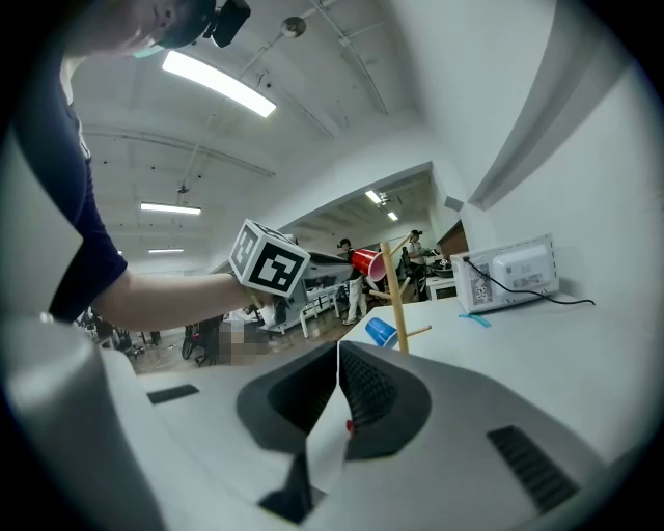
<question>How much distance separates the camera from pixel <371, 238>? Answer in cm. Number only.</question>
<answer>578</answer>
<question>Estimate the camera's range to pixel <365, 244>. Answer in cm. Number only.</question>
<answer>583</answer>
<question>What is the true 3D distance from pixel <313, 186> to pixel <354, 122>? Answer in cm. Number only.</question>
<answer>126</answer>
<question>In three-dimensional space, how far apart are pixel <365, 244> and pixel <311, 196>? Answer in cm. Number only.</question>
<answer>366</answer>
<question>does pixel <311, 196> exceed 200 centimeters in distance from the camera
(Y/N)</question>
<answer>Y</answer>
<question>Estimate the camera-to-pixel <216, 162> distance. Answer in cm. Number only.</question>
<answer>216</answer>
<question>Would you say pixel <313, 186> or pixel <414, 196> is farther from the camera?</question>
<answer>pixel <414, 196></answer>
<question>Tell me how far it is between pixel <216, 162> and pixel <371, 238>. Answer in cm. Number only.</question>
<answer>515</answer>
